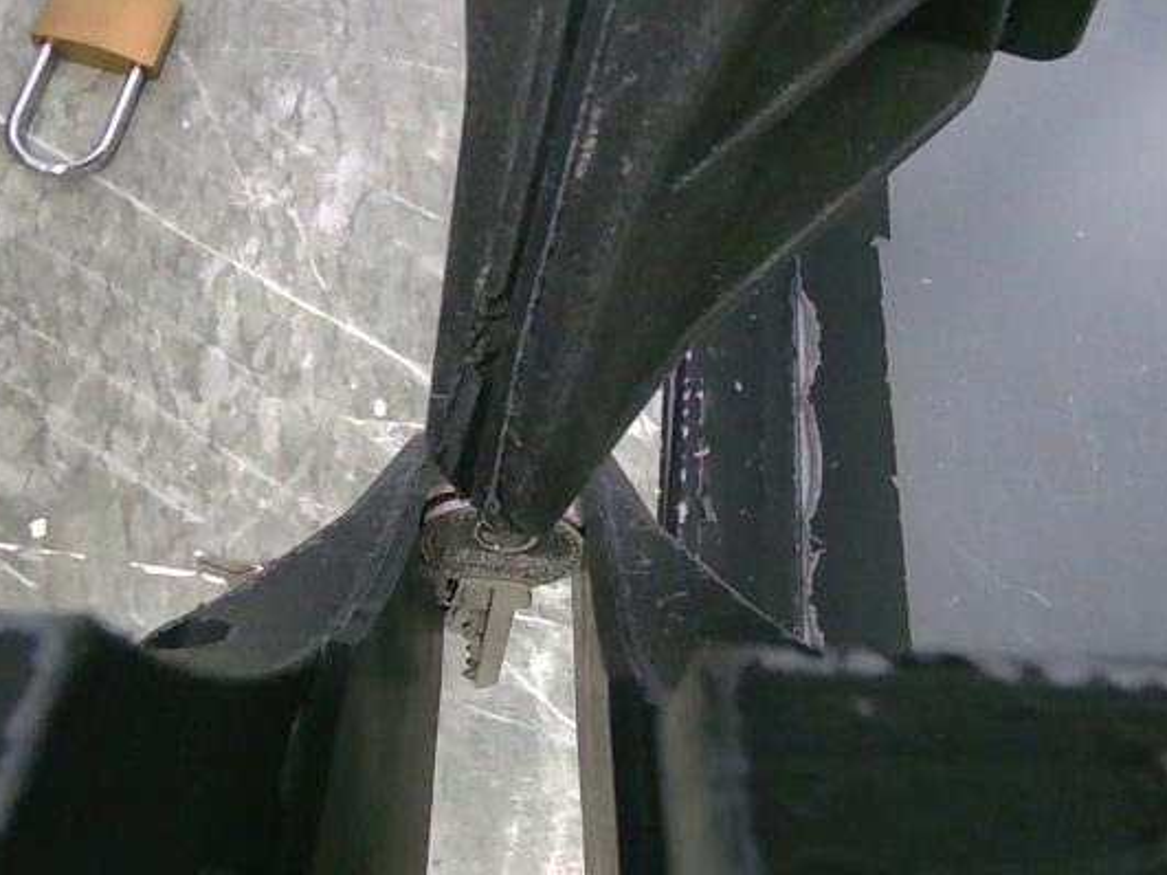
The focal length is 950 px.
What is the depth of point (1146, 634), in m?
0.484
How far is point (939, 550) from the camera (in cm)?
47.0
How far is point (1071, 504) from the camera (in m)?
0.505
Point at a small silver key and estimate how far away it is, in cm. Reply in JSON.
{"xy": [495, 561], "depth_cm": 10.2}
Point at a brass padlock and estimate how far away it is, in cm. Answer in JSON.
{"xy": [106, 18], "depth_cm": 45.4}
